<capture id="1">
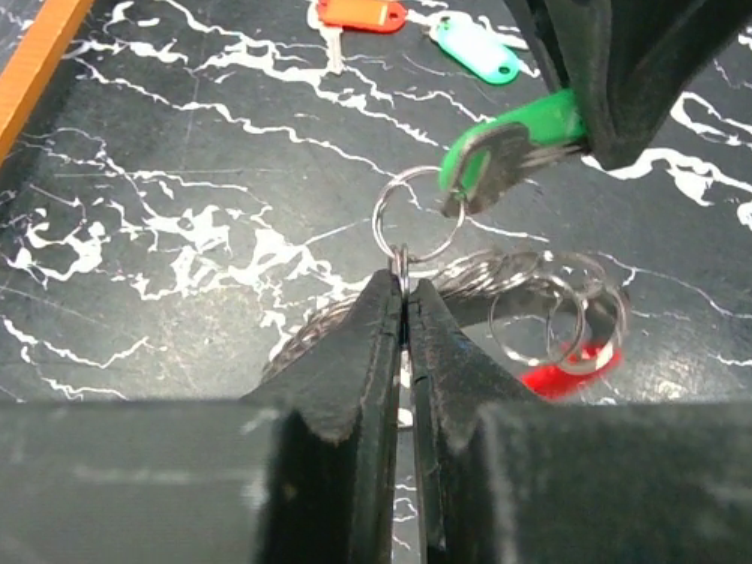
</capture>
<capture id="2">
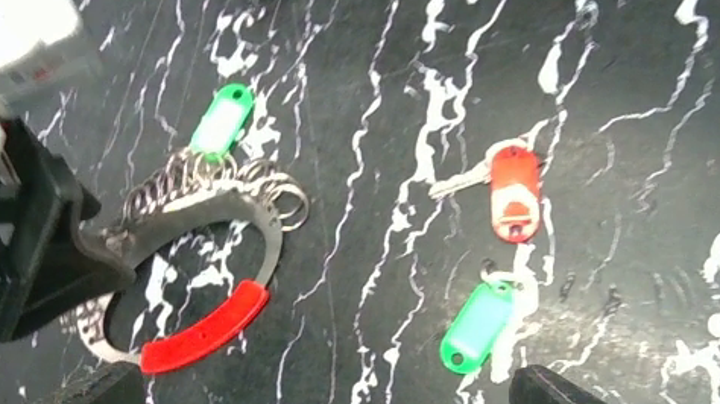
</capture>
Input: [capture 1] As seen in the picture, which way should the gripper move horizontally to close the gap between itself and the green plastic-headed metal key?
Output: Right.
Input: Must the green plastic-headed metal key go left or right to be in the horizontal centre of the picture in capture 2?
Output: Right.
